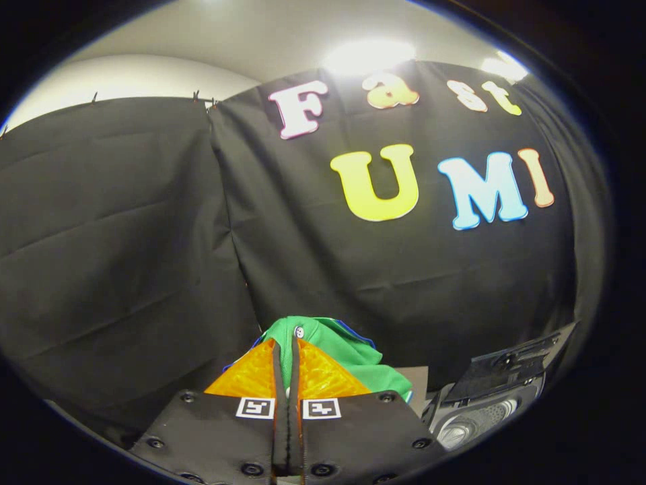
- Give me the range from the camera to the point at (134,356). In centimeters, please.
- 43.3 cm
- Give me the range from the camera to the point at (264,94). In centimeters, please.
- 79.2 cm
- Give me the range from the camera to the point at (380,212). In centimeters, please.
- 80.5 cm
